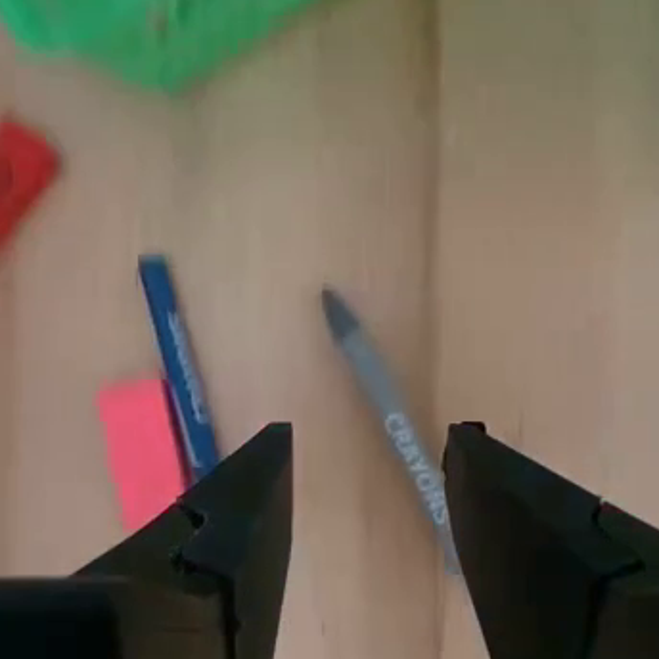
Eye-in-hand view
If you nudge a selection box from the red eraser seen at column 8, row 175 to the grey crayon on this image using arrow keys, do you press right or left?
A. right
B. left
A
An arrow drawn on the photo from the grey crayon to the red eraser seen at column 8, row 175 points which way horizontally, left or right?
A. right
B. left
B
